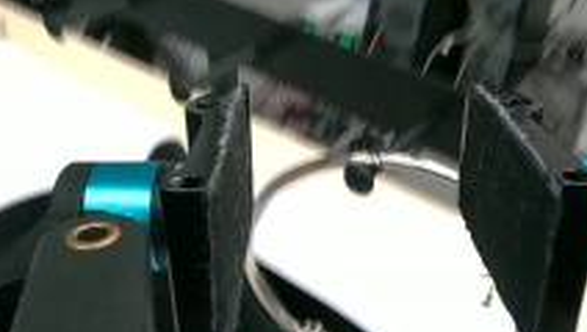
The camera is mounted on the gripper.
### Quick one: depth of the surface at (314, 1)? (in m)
Around 2.264 m

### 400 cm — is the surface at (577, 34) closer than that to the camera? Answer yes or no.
Yes

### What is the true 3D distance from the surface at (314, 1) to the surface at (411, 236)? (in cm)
Around 196.9 cm

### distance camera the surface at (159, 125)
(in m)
Around 0.495 m

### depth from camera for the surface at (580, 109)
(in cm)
Around 169.1 cm

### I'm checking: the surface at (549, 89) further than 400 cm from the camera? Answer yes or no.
No

